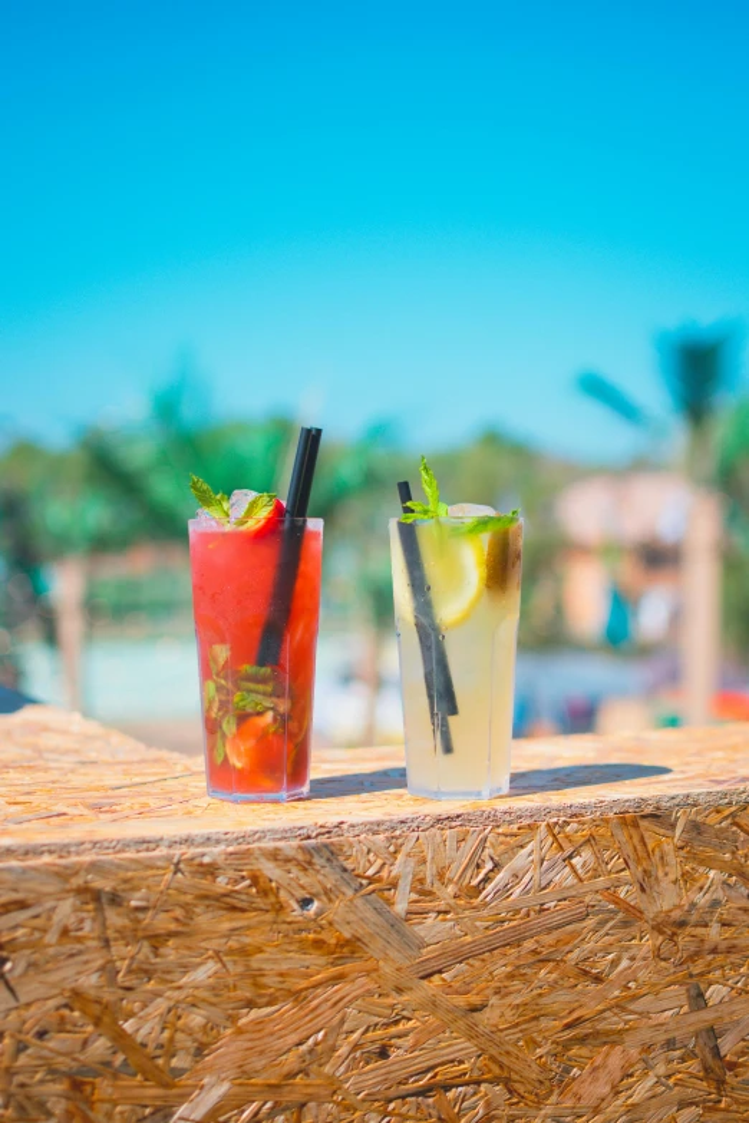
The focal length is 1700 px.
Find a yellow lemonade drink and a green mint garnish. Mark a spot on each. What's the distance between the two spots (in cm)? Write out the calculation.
Yellow lemonade drink: pixel (457, 648), depth: about 92.9 cm
Green mint garnish: pixel (444, 509), depth: about 93.8 cm
Gap across the image: about 7.7 cm
Depth gap = 93.8 - 92.9 = 0.9 cm
Total distance = sqrt(gap across the image^2 + depth gap^2) = sqrt(7.7^2 + 0.9^2) = 7.8 cm
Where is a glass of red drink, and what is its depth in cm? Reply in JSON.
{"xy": [238, 646], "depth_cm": 90.3}
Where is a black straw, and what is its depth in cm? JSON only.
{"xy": [426, 630], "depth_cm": 93.4}
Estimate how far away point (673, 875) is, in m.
0.918
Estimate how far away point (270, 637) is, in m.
0.904
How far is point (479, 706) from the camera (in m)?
0.927
